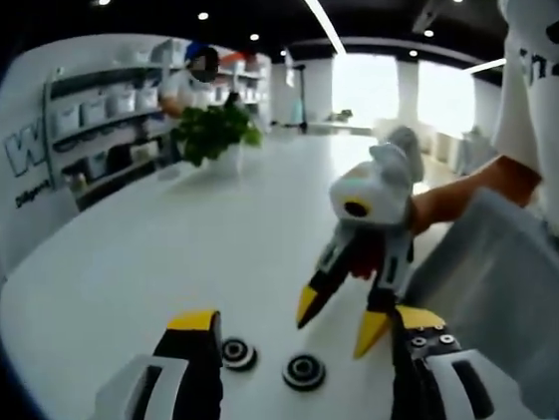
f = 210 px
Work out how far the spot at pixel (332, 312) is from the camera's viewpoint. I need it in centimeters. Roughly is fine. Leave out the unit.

25

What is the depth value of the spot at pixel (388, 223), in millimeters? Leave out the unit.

187

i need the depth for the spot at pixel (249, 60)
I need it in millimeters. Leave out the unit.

3659

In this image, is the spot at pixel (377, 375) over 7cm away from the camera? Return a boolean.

true

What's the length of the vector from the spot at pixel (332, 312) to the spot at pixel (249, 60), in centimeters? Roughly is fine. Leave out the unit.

481

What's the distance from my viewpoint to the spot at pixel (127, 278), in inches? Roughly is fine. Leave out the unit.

13

